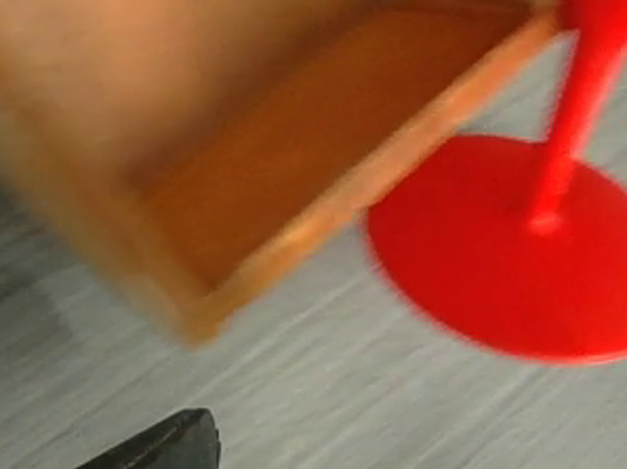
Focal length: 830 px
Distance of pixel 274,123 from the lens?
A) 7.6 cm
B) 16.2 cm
B) 16.2 cm
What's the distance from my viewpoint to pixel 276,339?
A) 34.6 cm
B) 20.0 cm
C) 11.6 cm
B) 20.0 cm
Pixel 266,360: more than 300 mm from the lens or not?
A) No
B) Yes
A) No
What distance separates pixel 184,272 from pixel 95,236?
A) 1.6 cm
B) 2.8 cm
A) 1.6 cm
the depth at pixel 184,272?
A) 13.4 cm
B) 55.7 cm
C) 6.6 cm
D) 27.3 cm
A) 13.4 cm
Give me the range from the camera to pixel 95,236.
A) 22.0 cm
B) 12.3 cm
B) 12.3 cm
